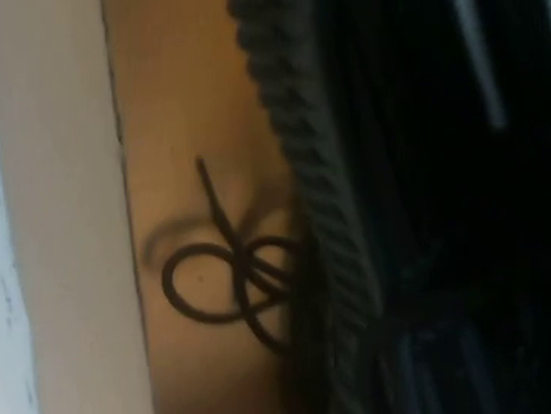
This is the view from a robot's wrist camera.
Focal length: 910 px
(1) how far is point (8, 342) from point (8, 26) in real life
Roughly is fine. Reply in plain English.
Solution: The 3D distance between point (8, 26) and point (8, 342) comes to 11 centimetres.
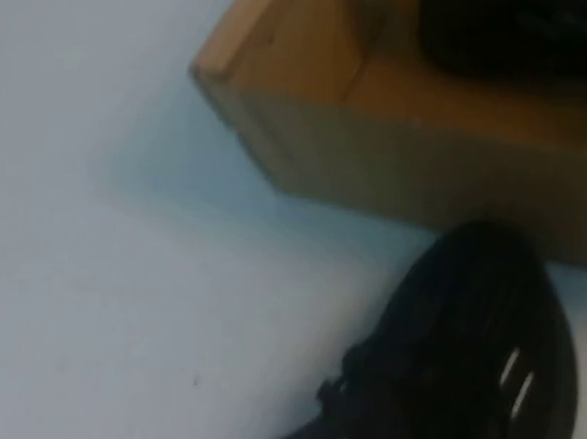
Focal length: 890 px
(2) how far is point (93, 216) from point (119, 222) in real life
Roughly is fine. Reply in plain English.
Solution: The 3D distance between point (119, 222) and point (93, 216) comes to 2 centimetres.
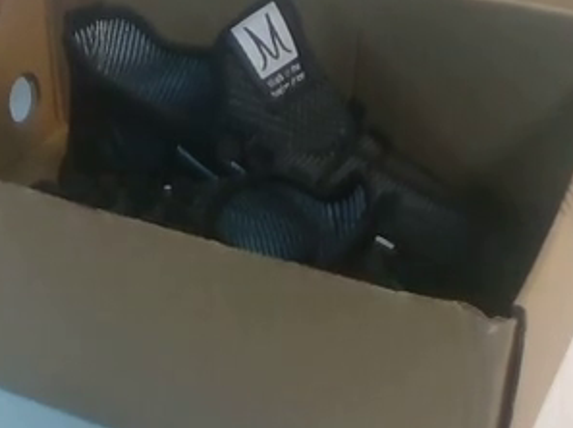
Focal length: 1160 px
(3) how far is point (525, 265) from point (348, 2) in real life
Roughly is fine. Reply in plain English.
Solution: The 3D distance between point (348, 2) and point (525, 265) comes to 15 centimetres.
